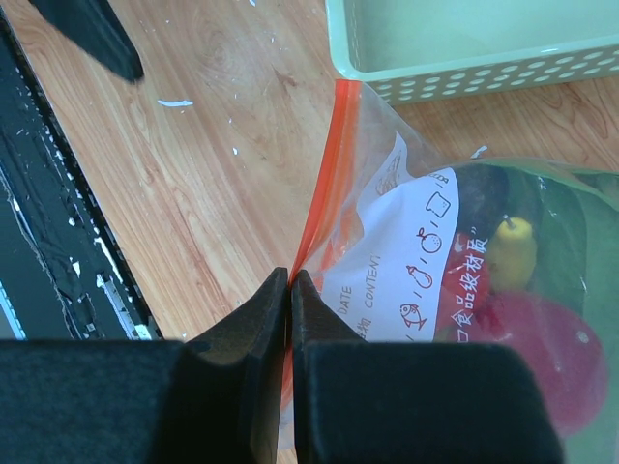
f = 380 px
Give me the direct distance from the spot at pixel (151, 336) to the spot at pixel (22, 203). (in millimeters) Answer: distance from the spot at pixel (151, 336) to the spot at pixel (22, 203) is roughly 182 mm
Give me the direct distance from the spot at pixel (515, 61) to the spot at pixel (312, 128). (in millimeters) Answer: distance from the spot at pixel (515, 61) to the spot at pixel (312, 128) is roughly 149 mm
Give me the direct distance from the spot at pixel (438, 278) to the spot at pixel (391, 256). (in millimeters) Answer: distance from the spot at pixel (438, 278) to the spot at pixel (391, 256) is roughly 24 mm
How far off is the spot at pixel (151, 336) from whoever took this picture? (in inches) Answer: The distance between the lens and the spot at pixel (151, 336) is 13.1 in.
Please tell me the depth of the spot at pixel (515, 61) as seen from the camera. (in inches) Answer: Seen from the camera, the spot at pixel (515, 61) lies at a depth of 7.8 in.
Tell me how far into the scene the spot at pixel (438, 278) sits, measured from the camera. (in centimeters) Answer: Seen from the camera, the spot at pixel (438, 278) lies at a depth of 16.4 cm.
